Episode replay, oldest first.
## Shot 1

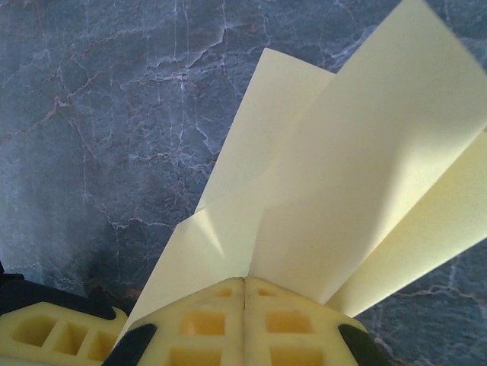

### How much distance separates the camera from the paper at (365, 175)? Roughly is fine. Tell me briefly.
The paper at (365, 175) sits about 3 in away.

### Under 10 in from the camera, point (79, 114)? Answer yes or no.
yes

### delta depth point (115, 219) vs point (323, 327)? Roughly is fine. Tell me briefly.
By about 3 in.

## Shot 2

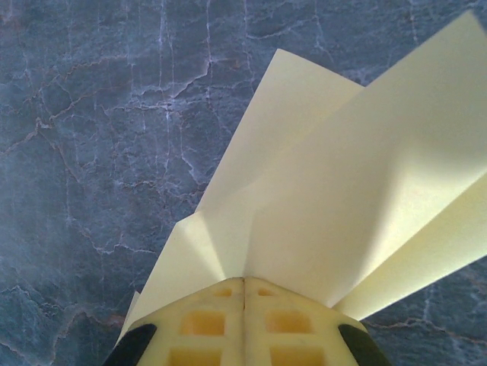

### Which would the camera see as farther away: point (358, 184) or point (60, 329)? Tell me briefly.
Point (60, 329), it's more distant.

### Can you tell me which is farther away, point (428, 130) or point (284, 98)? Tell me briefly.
Probably point (284, 98).

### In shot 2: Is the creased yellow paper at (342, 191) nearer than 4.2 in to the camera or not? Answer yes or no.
yes

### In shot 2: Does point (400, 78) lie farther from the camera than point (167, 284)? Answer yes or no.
no

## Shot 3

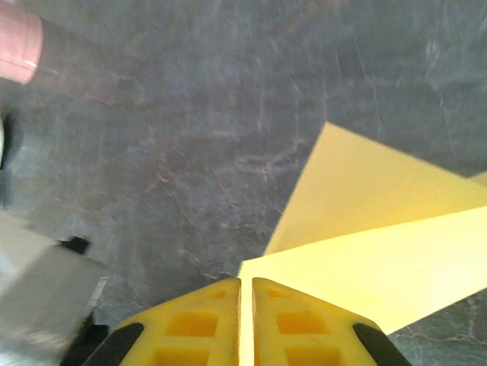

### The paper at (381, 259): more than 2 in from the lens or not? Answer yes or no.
yes

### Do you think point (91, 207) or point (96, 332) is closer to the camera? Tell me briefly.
Point (96, 332).

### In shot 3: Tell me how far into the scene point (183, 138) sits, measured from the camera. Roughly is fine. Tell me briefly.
8 in, roughly.

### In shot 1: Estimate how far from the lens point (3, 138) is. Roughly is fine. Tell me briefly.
Looks like 7 in.

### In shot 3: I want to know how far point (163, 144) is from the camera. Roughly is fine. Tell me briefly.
About 8 in.

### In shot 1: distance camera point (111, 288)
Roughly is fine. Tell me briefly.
Around 5 in.

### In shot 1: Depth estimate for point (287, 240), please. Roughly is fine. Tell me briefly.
About 3 in from the camera.

